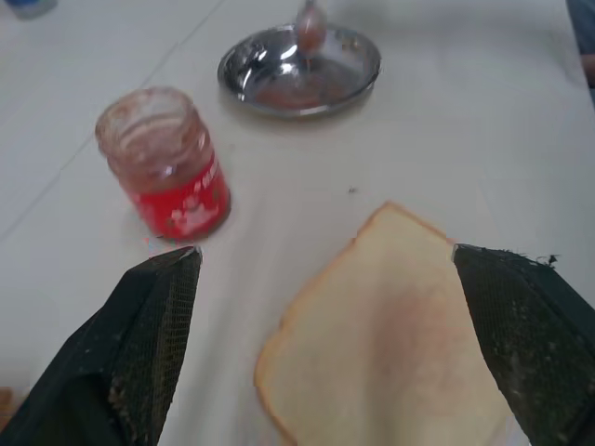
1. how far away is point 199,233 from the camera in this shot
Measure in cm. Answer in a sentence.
In this image, the depth of point 199,233 is roughly 22.9 centimeters.
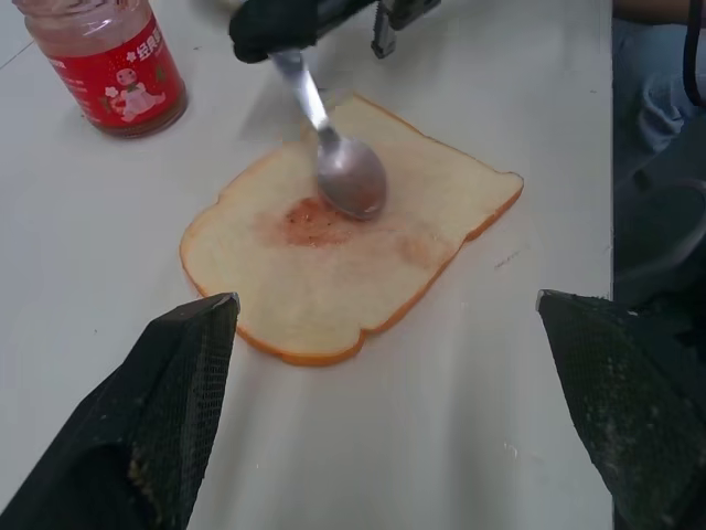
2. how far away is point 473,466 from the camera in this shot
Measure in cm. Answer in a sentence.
In this image, the depth of point 473,466 is roughly 14.6 centimeters.
